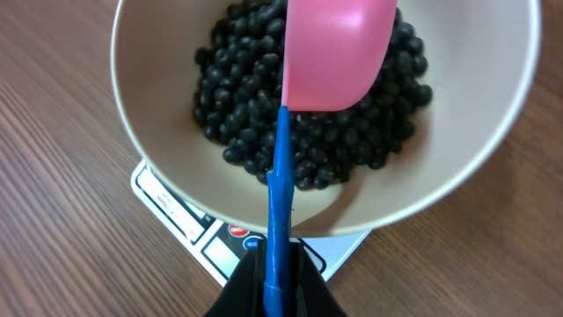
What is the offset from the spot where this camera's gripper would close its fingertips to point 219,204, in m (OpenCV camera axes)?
(-0.024, -0.016, 0.020)

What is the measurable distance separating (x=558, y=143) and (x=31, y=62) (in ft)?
1.398

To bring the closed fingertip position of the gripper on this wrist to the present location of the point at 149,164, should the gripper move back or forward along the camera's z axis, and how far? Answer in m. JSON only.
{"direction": "forward", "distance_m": 0.019}

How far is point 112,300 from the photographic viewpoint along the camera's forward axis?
0.714ft

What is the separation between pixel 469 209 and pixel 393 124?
0.087 m

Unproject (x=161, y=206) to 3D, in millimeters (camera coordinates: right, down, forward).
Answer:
(-84, 35, 204)

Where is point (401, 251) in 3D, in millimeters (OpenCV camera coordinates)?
(82, 62, 189)

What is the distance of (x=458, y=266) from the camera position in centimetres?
18.2

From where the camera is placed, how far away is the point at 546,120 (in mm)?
186

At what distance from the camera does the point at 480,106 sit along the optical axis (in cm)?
11.5

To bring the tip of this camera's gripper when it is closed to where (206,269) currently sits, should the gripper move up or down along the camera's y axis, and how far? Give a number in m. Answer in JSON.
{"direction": "down", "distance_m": 0.041}

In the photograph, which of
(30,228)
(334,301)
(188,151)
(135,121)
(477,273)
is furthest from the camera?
(30,228)

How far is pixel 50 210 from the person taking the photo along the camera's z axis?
0.238m

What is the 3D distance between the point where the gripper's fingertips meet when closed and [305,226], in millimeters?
20

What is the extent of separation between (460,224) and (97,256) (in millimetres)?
269

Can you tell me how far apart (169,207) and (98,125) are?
0.349 ft

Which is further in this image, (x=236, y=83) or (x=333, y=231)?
(x=236, y=83)

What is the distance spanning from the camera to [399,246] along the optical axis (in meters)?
0.190

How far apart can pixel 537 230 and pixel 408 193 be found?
0.440ft

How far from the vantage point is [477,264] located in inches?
7.11

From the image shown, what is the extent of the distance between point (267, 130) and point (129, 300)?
17.4 cm

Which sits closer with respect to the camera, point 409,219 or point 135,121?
point 135,121

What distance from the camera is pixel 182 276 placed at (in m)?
0.211

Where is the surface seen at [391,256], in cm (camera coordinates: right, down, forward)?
(7.5, 6.6, 19.0)

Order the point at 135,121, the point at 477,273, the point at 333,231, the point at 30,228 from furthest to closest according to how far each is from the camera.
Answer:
the point at 30,228
the point at 477,273
the point at 135,121
the point at 333,231

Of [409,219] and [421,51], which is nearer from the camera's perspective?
[421,51]

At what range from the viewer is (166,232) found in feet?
0.715
